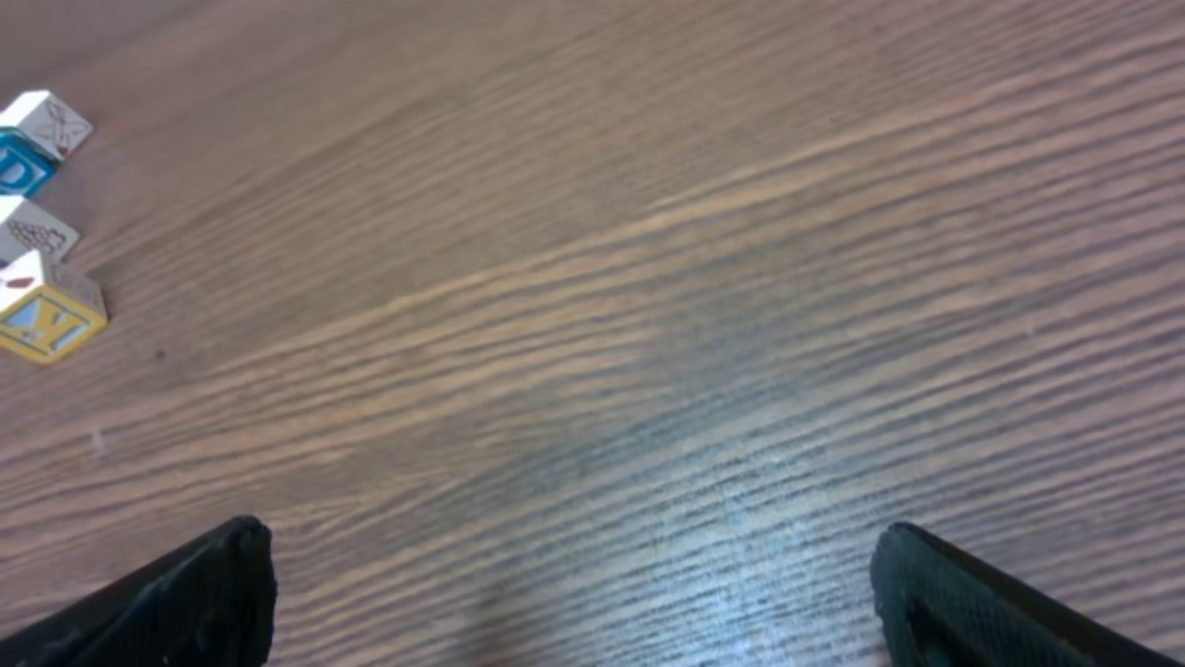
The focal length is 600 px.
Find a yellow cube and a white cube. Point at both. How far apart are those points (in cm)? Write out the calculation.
Yellow cube: pixel (50, 299), depth ≈ 24.2 cm
White cube: pixel (39, 113), depth ≈ 35.8 cm
Gap in the image plane ≈ 16.1 cm
Depth gap = 35.8 - 24.2 = 11.6 cm
Distance = √(gap in the image plane² + depth gap²) = √(16.1² + 11.6²) = 19.8 cm
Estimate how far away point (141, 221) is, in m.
0.301
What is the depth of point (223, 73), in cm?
37.3
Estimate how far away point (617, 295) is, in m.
0.181
